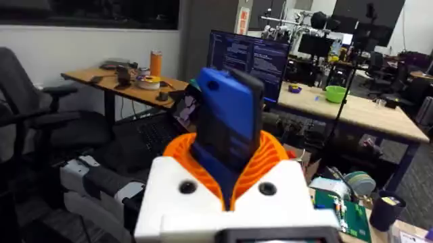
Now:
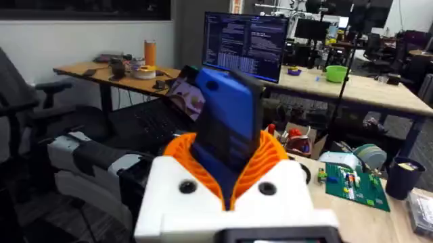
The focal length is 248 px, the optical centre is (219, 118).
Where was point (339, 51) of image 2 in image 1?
[340, 72]
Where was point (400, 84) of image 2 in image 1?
[397, 107]
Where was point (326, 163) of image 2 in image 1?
[316, 190]
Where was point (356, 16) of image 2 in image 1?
[360, 33]
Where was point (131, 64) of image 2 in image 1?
[136, 73]
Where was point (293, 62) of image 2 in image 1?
[294, 78]
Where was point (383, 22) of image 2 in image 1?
[387, 41]
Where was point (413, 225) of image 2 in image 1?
out of view
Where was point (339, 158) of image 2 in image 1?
[329, 185]
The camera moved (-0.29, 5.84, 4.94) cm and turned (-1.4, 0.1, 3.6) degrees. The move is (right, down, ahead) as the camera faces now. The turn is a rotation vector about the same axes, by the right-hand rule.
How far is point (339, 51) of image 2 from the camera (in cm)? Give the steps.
Same point in image 1: (340, 72)
Lens distortion: small
With the camera's turn undone = (340, 72) rotated by (1.4, -0.1, -3.6) degrees = (337, 58)
Parallax in y = 58 − 51 = 7 px, too small to triangulate
Depth by eye ≈ 262.5 cm
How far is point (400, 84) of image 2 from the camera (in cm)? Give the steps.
Same point in image 1: (397, 107)
Lens distortion: small
With the camera's turn undone = (397, 107) rotated by (1.4, -0.1, -3.6) degrees = (395, 90)
Parallax in y = 90 − 84 = 6 px, too small to triangulate
Depth by eye ≈ 239.0 cm
